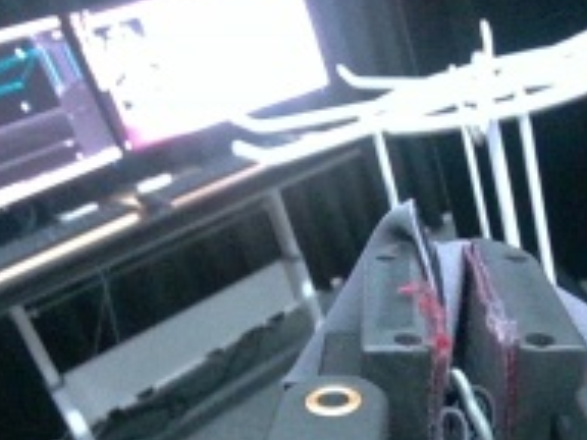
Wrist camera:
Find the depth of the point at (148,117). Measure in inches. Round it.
About 70 inches

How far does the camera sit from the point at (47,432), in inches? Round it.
About 85 inches

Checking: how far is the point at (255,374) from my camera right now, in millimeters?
About 2265 millimeters

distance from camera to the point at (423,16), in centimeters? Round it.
About 161 centimeters

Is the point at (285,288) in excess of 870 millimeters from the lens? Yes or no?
Yes

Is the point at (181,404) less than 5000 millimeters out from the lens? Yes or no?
Yes

